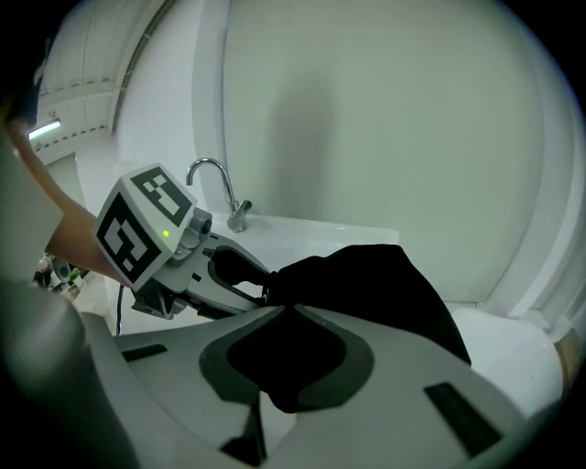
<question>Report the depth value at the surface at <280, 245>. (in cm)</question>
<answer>Depth: 40.5cm.</answer>
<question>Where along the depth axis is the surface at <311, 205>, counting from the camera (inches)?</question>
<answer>Close to 20.8in.</answer>
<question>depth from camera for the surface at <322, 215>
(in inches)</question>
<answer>Approximately 20.7in.</answer>
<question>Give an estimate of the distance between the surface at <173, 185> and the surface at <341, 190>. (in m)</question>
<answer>About 0.464m.</answer>
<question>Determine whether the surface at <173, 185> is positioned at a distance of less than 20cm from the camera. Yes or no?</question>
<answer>Yes</answer>
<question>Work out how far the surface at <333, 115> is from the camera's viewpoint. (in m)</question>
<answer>Roughly 0.354m.</answer>
